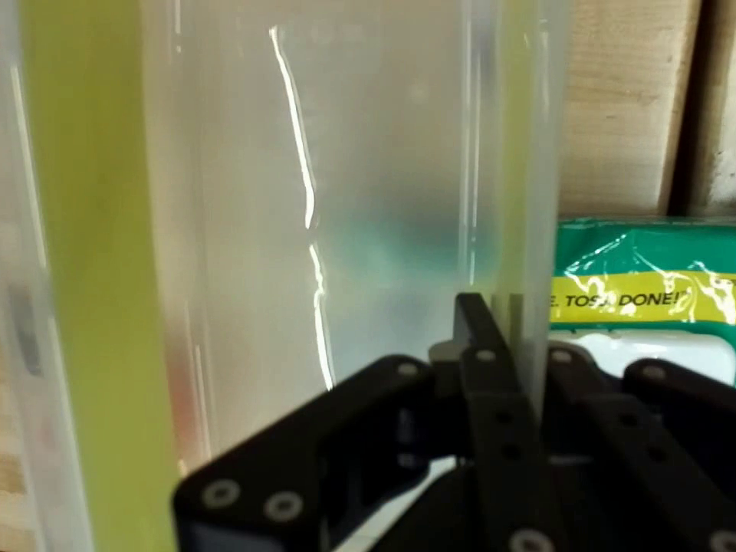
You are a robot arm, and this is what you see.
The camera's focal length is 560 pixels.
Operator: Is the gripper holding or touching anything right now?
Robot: It appears to have the wall of a clear plastic container between its black fingers.
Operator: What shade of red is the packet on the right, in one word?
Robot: Green
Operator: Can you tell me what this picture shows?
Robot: A black robotic gripper is at the edge of a see-through plastic container with yellow-green strips, next to a shiny packet with a white lid on a light wooden surface.
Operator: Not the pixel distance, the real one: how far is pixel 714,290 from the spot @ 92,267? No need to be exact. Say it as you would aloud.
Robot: nine inches
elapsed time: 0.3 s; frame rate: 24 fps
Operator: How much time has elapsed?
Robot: 0.3 seconds
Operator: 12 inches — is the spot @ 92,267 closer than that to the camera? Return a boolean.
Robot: true
